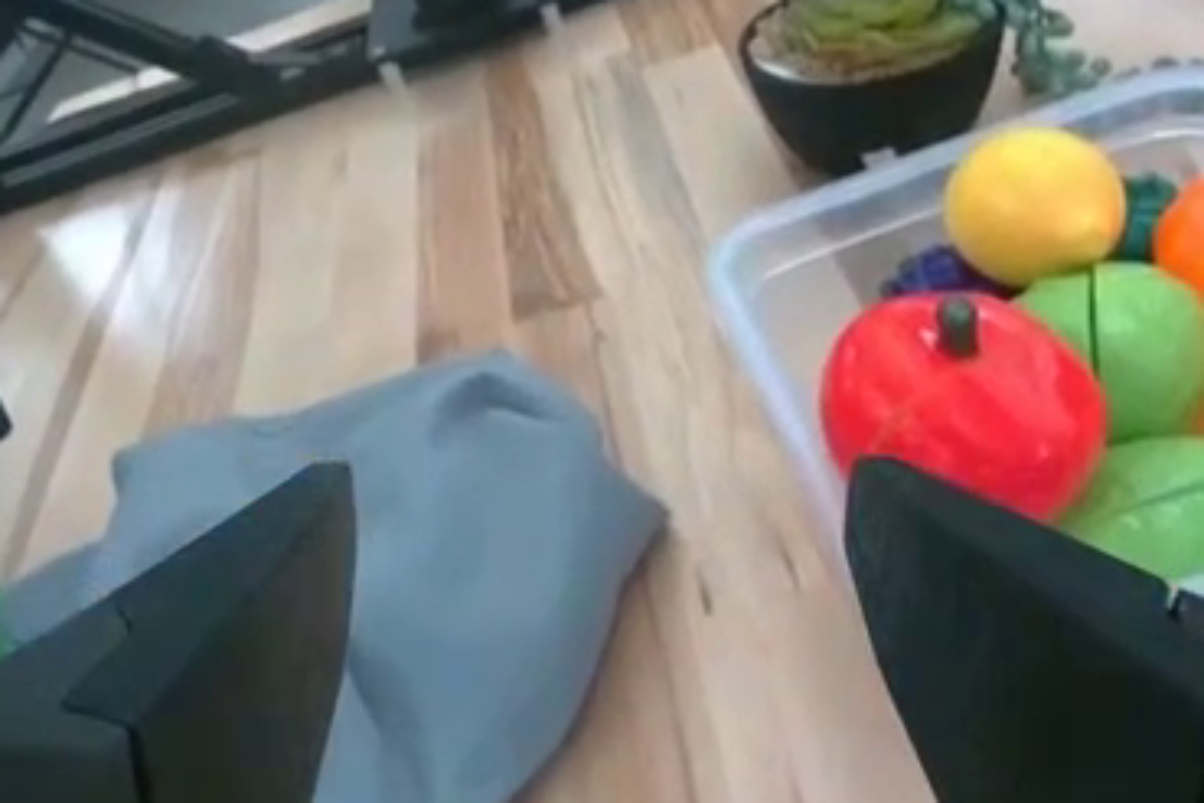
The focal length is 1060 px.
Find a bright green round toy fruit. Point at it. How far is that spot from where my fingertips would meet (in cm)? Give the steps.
Where the fingertips would meet: pixel (606, 496), depth ≈ 10.9 cm
Bright green round toy fruit: pixel (1120, 308), depth ≈ 25.1 cm
Forward = object depth - fingertip depth = 25.1 - 10.9 = 14.2 cm
Right of the fingertips ≈ 13.7 cm
Down from the fingertips ≈ -2.0 cm
Straight-line distance = √(forward² + right² + down²) = √(14.2² + 13.7² + (-2.0)²) = 19.8 cm
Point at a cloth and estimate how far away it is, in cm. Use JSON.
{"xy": [510, 523], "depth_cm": 30.6}
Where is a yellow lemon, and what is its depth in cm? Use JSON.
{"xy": [1032, 200], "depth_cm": 27.5}
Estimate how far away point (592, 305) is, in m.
0.440
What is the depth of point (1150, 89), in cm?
31.7
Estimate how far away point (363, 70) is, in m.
0.679
